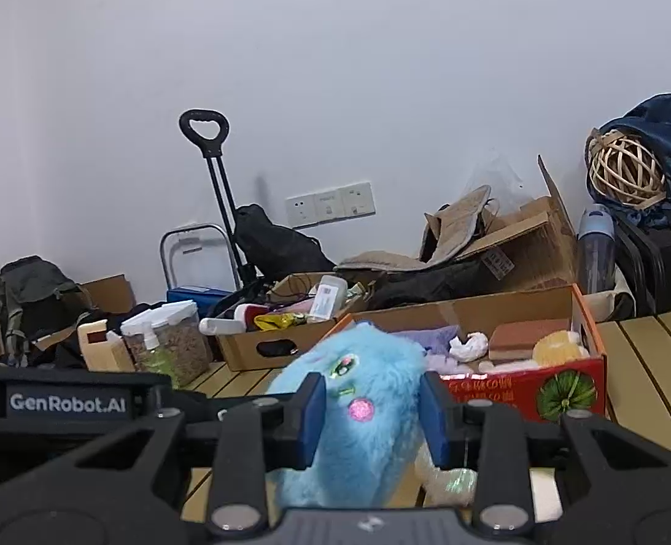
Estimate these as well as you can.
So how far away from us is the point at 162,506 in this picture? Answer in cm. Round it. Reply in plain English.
From the viewpoint of this photo, the point at 162,506 is 6 cm away.
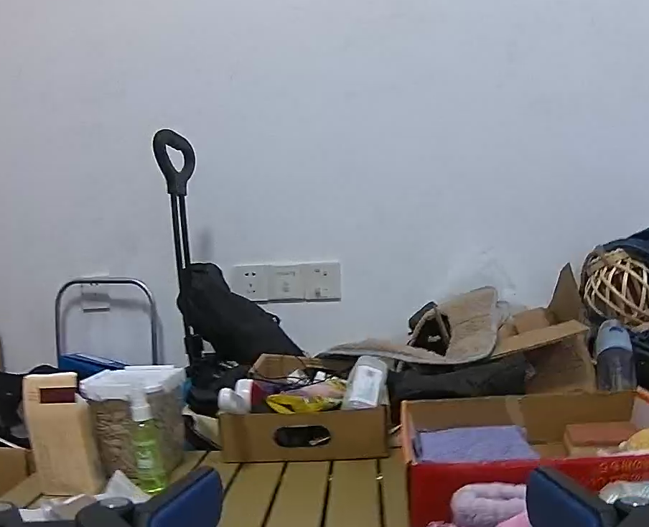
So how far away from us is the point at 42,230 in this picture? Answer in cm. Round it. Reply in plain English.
From the viewpoint of this photo, the point at 42,230 is 131 cm away.
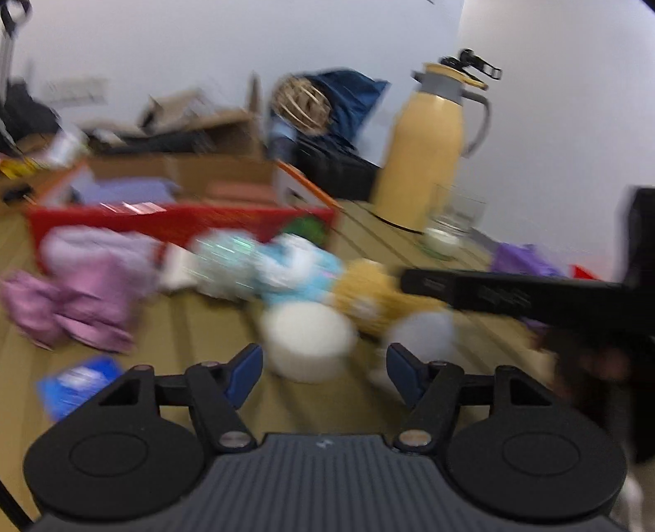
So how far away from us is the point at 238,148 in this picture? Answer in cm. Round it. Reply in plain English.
From the viewpoint of this photo, the point at 238,148 is 64 cm away.
